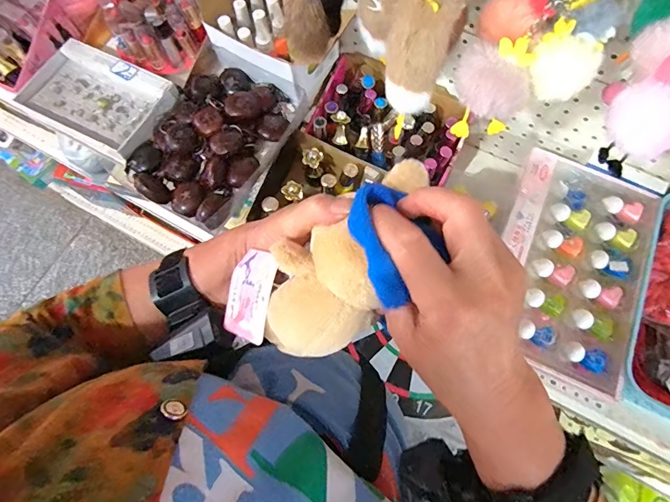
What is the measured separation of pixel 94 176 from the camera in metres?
0.78

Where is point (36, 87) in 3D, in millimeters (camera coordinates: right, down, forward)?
(-414, -228, 554)

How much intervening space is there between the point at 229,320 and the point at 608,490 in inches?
39.84

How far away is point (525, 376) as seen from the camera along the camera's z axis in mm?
249

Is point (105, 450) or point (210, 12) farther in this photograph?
point (210, 12)

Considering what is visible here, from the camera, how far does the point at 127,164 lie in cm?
52.9

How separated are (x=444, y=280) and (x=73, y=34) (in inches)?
26.37

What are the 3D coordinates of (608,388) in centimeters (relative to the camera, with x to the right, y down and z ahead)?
(30.4, 15.0, 47.1)

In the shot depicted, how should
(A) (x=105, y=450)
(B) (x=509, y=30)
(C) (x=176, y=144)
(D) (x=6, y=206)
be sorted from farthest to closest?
(D) (x=6, y=206) > (C) (x=176, y=144) > (B) (x=509, y=30) > (A) (x=105, y=450)

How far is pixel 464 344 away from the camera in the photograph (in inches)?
8.35

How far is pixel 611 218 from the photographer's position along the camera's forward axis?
1.741 ft

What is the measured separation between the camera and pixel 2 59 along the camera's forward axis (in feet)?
1.77

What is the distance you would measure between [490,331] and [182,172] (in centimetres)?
43.7

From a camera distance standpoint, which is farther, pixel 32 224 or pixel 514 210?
pixel 32 224

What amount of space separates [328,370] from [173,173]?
31.4cm

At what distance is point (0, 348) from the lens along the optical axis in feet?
0.94

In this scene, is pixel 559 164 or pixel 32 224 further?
pixel 32 224

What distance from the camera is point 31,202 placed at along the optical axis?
1.41m

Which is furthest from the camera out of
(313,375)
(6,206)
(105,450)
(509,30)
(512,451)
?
(6,206)

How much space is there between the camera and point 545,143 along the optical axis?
55.8 centimetres

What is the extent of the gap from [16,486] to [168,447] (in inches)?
2.53

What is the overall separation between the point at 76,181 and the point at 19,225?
1.470 feet

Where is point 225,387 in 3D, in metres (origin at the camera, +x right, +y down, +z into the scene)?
(-0.074, 0.091, 0.294)
